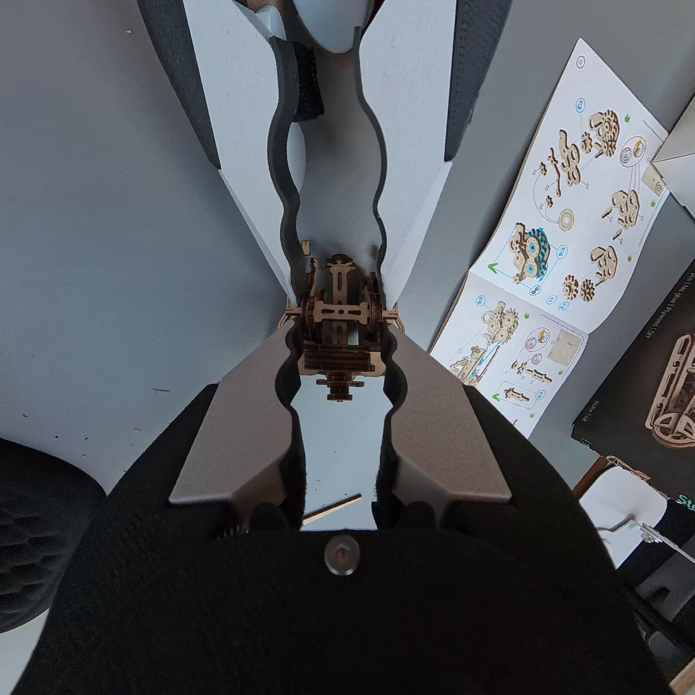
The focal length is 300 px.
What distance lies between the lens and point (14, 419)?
0.166 meters

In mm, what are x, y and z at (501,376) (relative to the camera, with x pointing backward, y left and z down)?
(-248, -128, 25)

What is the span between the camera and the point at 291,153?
0.133 m

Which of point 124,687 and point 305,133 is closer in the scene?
point 124,687

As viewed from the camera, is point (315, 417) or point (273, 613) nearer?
point (273, 613)

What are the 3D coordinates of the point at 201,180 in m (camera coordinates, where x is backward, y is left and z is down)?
(-0.157, 0.077, -0.087)

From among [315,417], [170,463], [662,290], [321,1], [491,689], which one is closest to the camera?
[491,689]

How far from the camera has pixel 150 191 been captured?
0.152 m

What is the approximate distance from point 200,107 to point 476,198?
0.170m

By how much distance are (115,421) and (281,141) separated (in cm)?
18.2

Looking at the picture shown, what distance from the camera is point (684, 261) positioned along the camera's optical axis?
26.6 centimetres

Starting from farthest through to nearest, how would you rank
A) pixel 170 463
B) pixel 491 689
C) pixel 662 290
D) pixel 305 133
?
pixel 662 290
pixel 305 133
pixel 170 463
pixel 491 689

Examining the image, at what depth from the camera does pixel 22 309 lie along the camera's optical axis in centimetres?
15.3

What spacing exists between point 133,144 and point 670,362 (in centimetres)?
40.4

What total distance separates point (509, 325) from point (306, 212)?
17.3 centimetres

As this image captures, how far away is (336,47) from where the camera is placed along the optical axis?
104 mm

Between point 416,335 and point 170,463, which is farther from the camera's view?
point 416,335

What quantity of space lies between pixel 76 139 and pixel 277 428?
17.2 centimetres

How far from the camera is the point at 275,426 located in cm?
7.9

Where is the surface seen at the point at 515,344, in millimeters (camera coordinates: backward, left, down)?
(-240, -136, -2)

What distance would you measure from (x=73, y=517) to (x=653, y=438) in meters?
0.409

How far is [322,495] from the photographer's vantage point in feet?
0.781

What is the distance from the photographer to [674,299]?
0.266 meters
